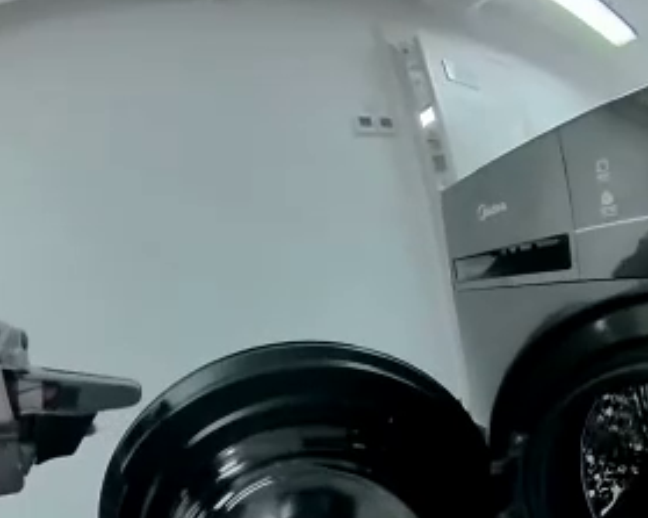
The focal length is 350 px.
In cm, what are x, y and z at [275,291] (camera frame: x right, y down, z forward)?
(-18.8, 12.1, 136.0)

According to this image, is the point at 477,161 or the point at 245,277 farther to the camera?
the point at 477,161

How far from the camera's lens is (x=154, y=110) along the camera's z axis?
1.346 m

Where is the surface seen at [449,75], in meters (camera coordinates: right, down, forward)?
(0.617, -0.986, 1.768)

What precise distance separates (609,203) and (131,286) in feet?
4.332

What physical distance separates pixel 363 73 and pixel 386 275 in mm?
987

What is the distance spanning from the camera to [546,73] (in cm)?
227.4

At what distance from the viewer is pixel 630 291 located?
0.671 ft

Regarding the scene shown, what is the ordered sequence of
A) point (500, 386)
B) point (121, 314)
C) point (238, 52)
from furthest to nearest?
1. point (238, 52)
2. point (121, 314)
3. point (500, 386)

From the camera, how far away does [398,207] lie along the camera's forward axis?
63.83 inches

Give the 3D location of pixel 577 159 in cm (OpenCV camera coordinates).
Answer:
(19.6, -9.1, 24.6)

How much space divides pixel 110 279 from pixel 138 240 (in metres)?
0.168

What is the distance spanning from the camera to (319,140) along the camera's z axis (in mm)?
1549

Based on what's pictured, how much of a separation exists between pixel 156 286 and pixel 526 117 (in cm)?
223.6

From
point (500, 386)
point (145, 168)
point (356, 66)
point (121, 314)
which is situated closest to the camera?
point (500, 386)

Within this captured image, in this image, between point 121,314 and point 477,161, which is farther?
point 477,161

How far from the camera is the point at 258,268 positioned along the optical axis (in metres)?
1.358

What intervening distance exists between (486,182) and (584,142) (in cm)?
12.5

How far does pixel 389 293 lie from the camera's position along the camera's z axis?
1527 mm

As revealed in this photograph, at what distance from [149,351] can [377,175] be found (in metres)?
1.182

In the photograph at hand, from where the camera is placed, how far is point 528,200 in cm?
30.1

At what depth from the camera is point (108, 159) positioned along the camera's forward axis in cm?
125.5

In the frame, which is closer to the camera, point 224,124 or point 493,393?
point 493,393
